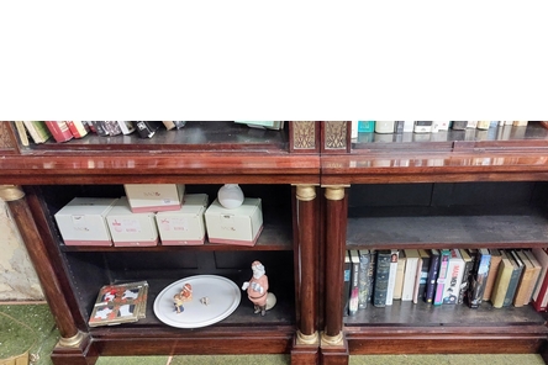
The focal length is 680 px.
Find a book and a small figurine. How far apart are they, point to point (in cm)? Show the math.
Book: pixel (547, 275), depth ≈ 251.2 cm
Small figurine: pixel (259, 290), depth ≈ 246.7 cm
Gap across the image ≈ 105.8 cm
Depth gap = 251.2 - 246.7 = 4.5 cm
Total distance = √(gap across the image² + depth gap²) = √(105.8² + 4.5²) = 105.9 cm
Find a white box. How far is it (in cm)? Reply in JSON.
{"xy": [85, 221], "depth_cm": 228.9}
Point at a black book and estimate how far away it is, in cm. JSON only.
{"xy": [347, 282], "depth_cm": 250.4}
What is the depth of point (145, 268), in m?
2.728
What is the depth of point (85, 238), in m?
2.320
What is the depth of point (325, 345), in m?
2.478
